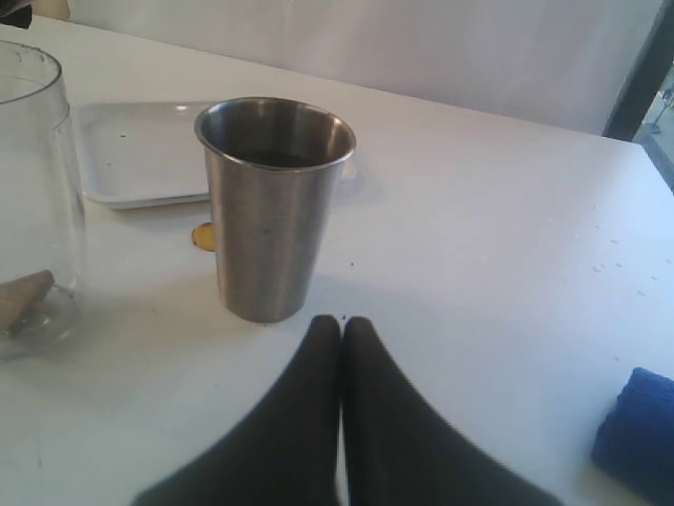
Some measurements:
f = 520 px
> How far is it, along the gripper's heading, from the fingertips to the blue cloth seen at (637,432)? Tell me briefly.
11.9 centimetres along the approach axis.
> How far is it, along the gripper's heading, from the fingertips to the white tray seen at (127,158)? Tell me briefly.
37.9 centimetres along the approach axis.
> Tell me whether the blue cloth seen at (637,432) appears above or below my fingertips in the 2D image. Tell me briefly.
In the 2D image, the blue cloth seen at (637,432) is below the fingertips.
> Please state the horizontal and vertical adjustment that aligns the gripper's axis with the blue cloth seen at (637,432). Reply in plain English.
15.9 centimetres to the right and 12.3 centimetres down to line up with the blue cloth seen at (637,432).
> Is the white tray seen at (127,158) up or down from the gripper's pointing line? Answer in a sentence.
For pointing at the white tray seen at (127,158), the required vertical shift in the gripper's frame is down.
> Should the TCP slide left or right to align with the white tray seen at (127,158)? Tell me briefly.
The white tray seen at (127,158)? left.
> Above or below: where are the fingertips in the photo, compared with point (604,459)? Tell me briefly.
In the photo, the fingertips are above point (604,459).
